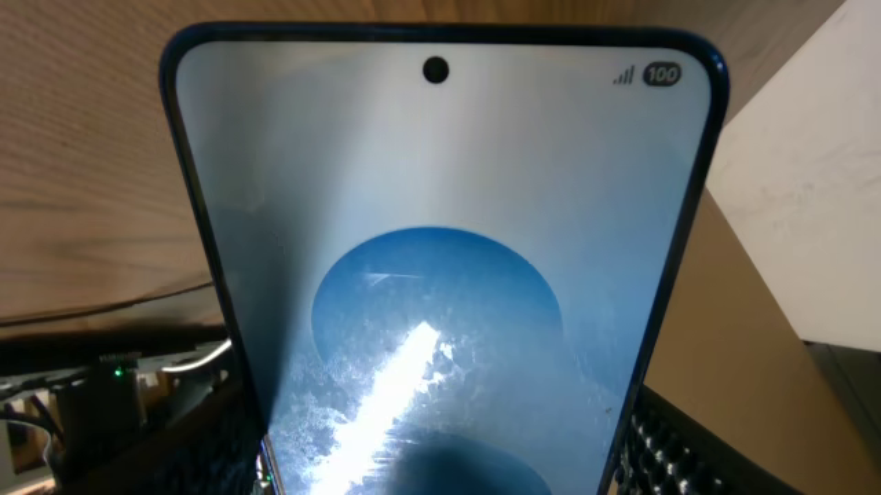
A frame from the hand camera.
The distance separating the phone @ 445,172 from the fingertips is 5 centimeters.
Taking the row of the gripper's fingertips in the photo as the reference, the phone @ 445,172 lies above it.
